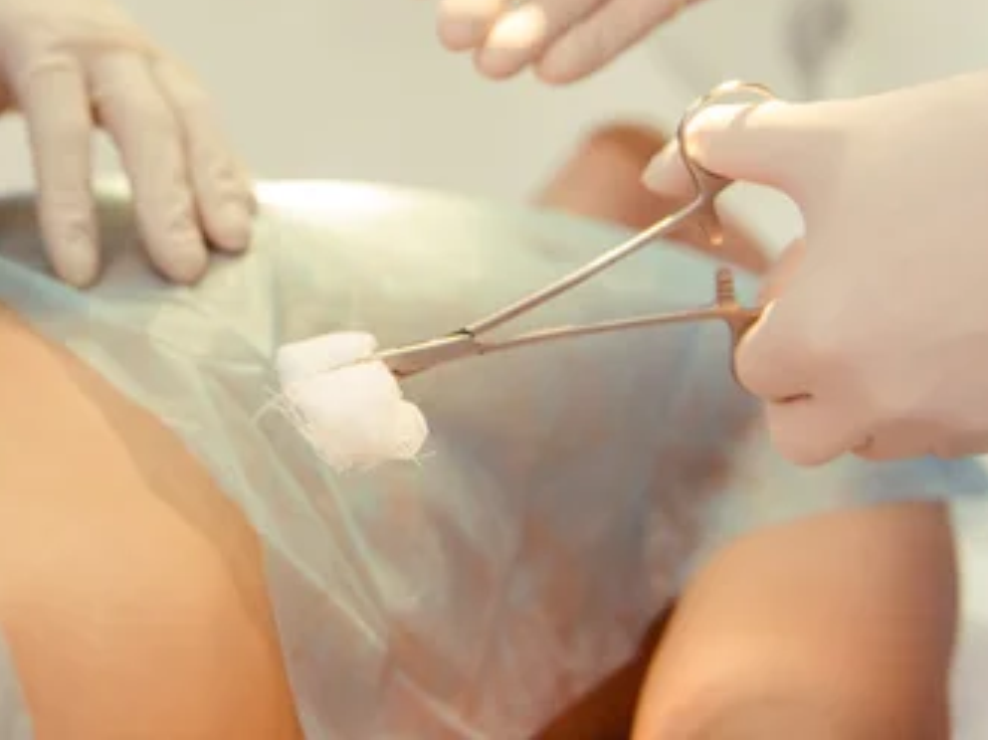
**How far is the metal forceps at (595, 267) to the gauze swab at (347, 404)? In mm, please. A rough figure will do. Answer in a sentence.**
That's roughly 91 millimeters.

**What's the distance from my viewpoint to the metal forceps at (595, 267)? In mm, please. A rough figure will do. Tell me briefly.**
Roughly 803 millimeters from the viewpoint.

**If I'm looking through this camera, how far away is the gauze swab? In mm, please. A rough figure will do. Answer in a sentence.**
That's 767 millimeters.

